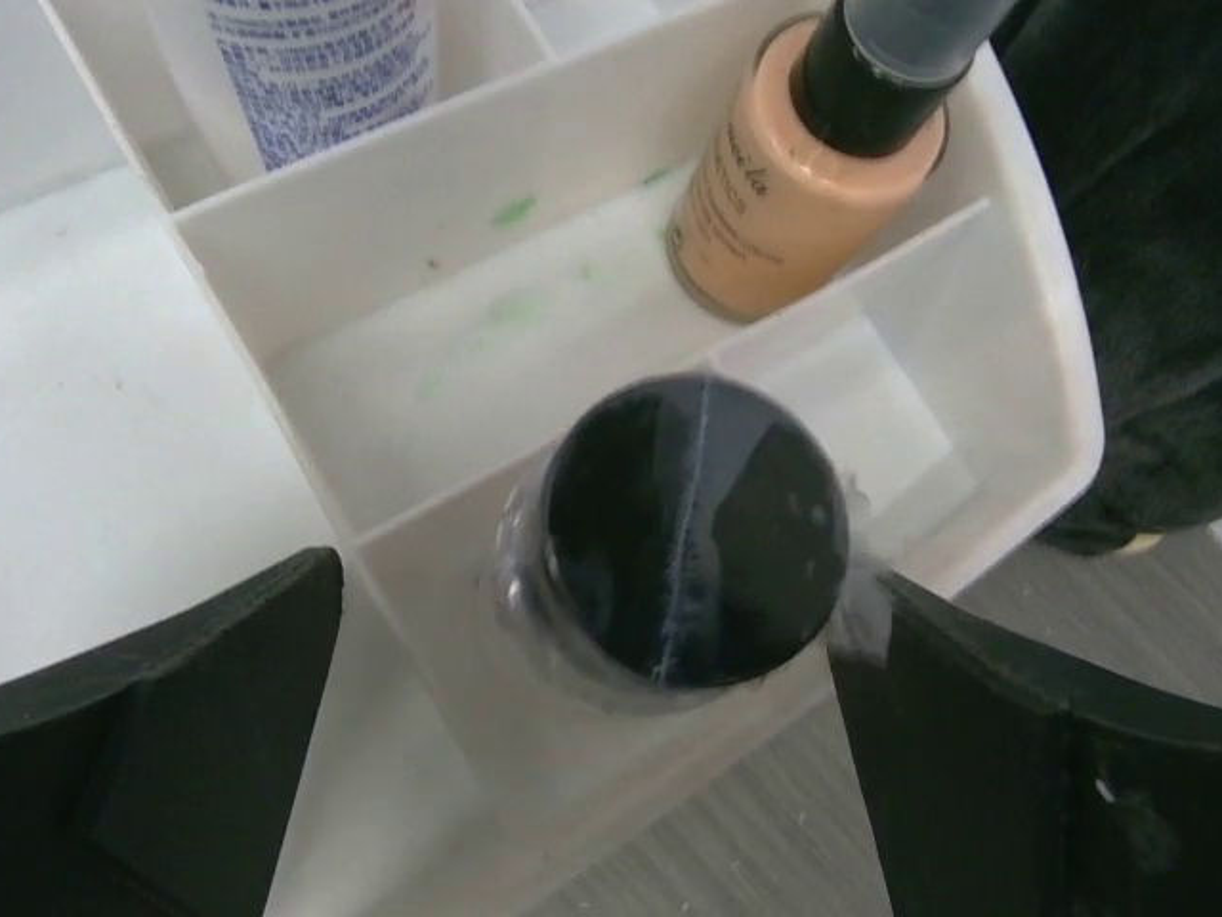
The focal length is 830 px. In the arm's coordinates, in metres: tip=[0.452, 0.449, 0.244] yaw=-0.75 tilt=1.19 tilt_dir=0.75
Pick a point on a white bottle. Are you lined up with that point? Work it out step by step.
White bottle: at (300, 71)
Spot straight below the gripper: (574, 568)
Offset right in the image: about -0.047 m
Offset up in the image: about 0.064 m
Image right, in the arm's axes = (cos(yaw), sin(yaw)) = (cos(-0.75), sin(-0.75)) = (0.732, -0.682)
Image up, in the arm's axes = (-sin(yaw), cos(yaw)) = (0.682, 0.732)
Move = offset right * image right + offset up * image up = -0.047 * (0.732, -0.682) + 0.064 * (0.682, 0.732) = (0.009, 0.079) m
New position = tip + move = (0.452, 0.449) + (0.009, 0.079) = (0.461, 0.528) m
Length of the move = sqrt(0.009^2 + 0.079^2) = 0.080 m
Lined up (within 0.02 m)? 0.080 >= 0.02, so no
